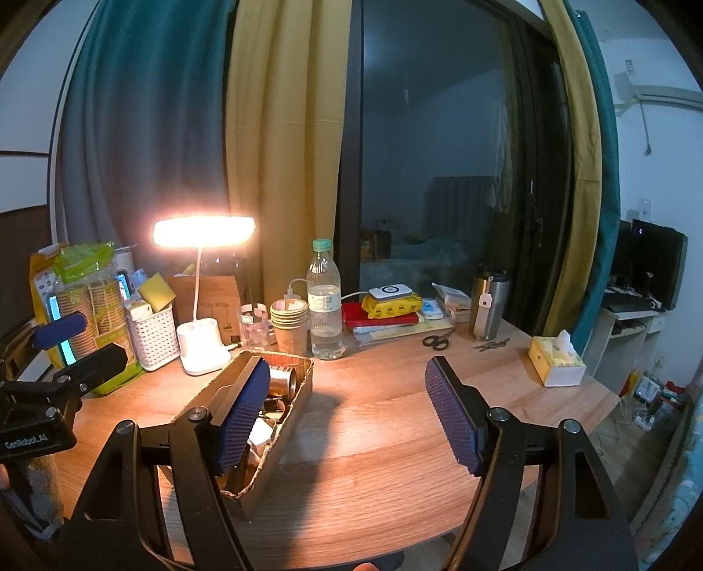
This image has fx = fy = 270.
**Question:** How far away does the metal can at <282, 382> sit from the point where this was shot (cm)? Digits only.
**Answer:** 37.4

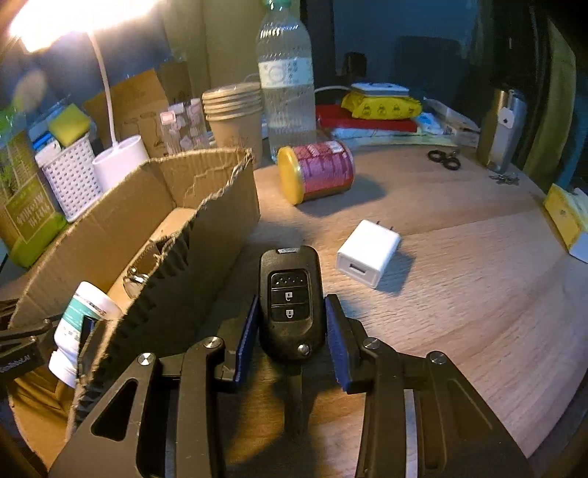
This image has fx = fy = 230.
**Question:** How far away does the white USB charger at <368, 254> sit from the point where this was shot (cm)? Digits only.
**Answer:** 14.8

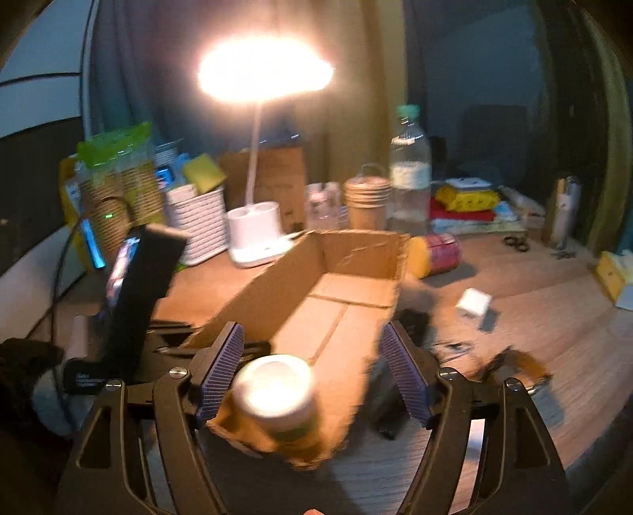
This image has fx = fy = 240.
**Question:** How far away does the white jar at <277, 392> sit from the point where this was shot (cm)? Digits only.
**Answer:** 10.1

